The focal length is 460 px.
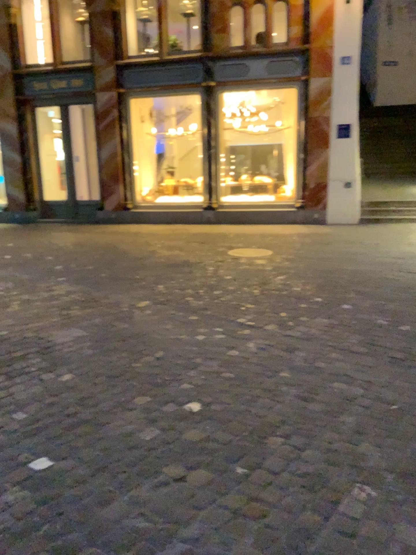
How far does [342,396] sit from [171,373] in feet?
3.50

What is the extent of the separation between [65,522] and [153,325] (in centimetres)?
226

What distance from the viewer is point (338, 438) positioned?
2242 millimetres

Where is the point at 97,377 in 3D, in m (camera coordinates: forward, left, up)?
(2.94, 0.69, -0.67)

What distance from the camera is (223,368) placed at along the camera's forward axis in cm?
307

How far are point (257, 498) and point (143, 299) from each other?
3.04 meters

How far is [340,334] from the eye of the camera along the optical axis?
369cm

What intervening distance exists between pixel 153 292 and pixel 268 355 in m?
1.95

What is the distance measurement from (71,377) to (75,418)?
536 millimetres

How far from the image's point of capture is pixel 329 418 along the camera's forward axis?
2426mm

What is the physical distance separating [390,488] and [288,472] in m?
0.41

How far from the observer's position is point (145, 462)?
6.80 ft

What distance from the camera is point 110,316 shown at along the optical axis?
416 cm

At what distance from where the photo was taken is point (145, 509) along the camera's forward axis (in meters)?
1.78

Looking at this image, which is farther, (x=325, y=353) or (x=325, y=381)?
(x=325, y=353)

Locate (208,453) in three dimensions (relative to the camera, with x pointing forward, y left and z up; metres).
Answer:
(2.13, 0.00, -0.84)

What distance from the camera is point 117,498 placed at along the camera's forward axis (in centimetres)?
184

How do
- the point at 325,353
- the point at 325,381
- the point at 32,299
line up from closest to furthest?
the point at 325,381 → the point at 325,353 → the point at 32,299

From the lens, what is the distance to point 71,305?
14.7 ft

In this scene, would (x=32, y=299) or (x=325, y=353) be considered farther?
(x=32, y=299)

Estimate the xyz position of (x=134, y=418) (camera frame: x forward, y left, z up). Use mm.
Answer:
(2441, 383, -773)

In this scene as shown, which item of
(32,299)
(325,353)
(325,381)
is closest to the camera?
(325,381)
